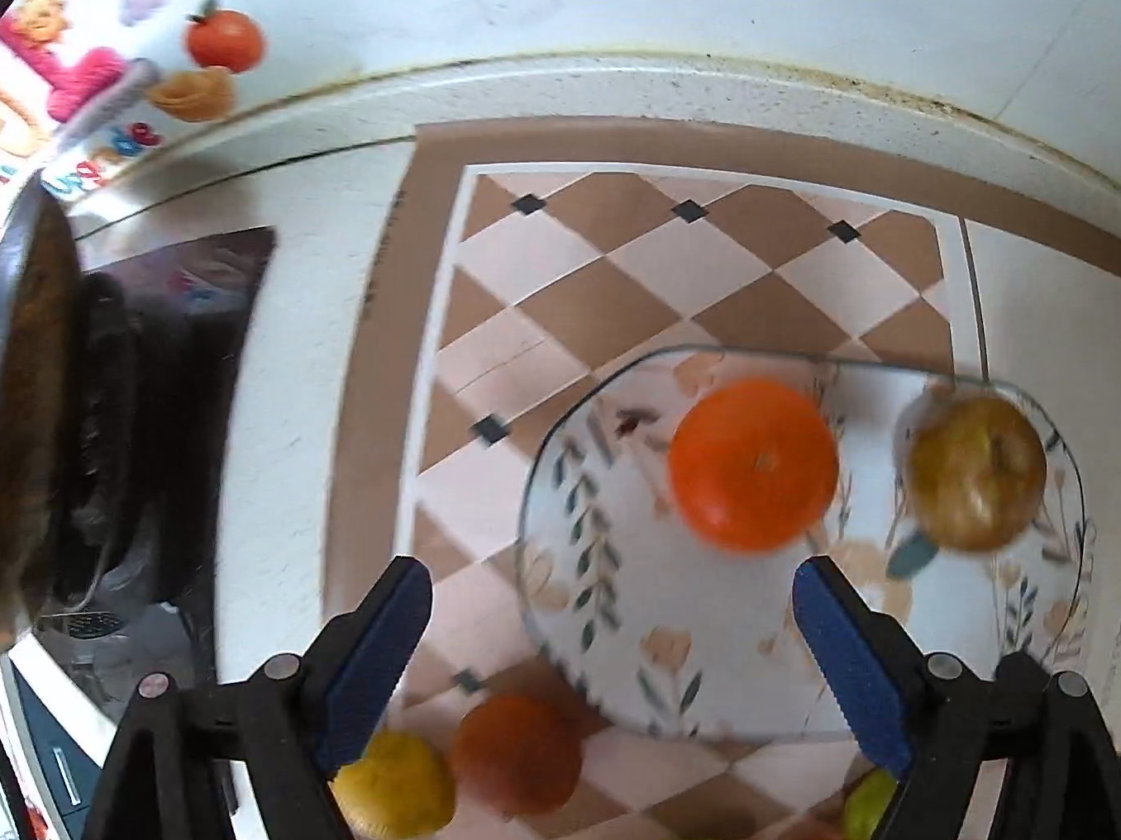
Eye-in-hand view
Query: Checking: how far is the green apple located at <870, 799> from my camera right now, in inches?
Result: 6.3 inches.
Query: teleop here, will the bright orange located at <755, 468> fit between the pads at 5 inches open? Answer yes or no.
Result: Yes.
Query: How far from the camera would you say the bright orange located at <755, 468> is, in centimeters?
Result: 16.2 centimeters.
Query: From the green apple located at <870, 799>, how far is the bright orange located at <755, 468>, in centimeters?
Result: 17.3 centimeters.
